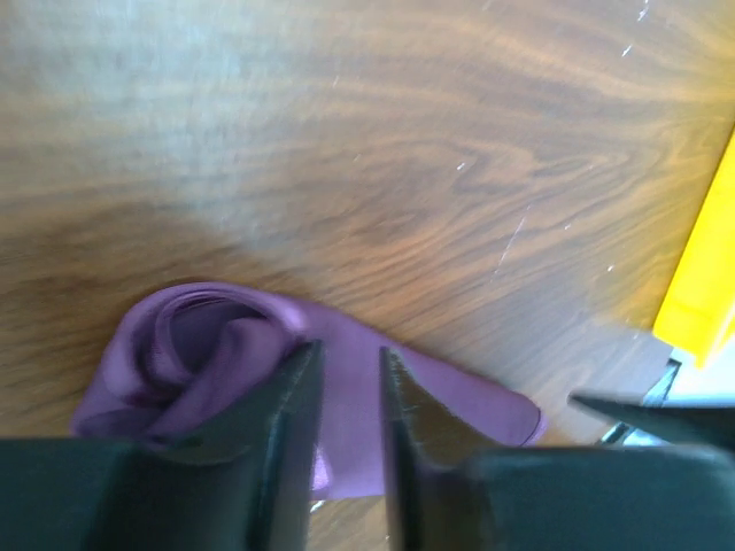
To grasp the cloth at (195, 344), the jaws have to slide left.
